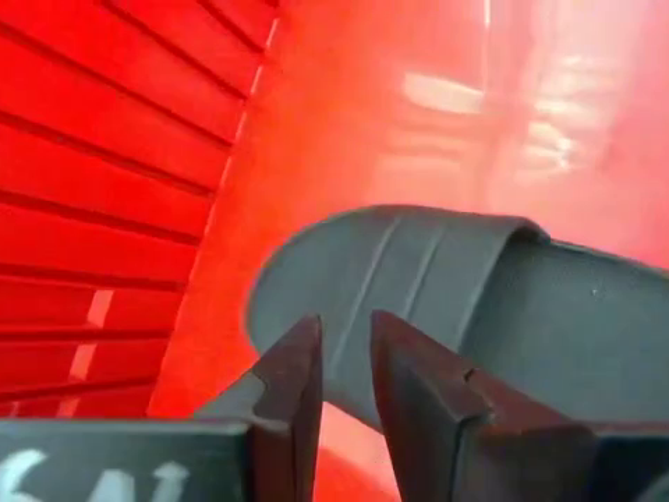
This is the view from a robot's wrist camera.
Operator: What left-right and up-down translation of the end effector aligns it with the textured footbed, leaving depth alone (cm)? Round it.
Robot: right by 10 centimeters, then down by 3 centimeters
Operator: Where along the depth axis is the textured footbed, counting from the camera (cm)? Round it.
Robot: 17 centimeters
